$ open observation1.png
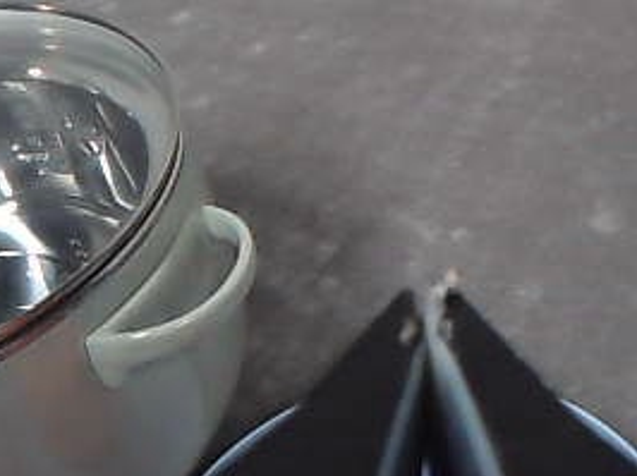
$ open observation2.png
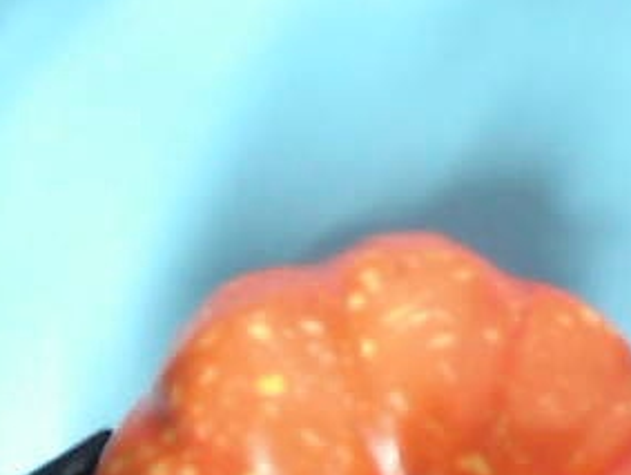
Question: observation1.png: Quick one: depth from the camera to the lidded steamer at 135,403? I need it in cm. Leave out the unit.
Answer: 39.3

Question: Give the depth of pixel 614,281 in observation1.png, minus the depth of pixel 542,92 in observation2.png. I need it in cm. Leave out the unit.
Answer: 34.8

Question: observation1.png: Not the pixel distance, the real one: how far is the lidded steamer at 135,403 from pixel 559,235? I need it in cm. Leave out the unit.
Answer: 24.2

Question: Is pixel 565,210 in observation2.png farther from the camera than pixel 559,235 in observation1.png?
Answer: No

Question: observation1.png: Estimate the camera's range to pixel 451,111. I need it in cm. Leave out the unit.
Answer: 63.2

